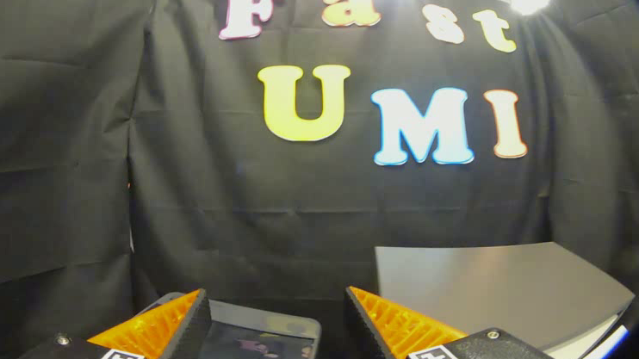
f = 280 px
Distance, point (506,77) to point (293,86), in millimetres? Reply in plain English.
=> The segment joining point (506,77) and point (293,86) has a length of 861 mm.
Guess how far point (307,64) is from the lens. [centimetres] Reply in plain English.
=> Point (307,64) lies at roughly 96.6 cm from the camera.
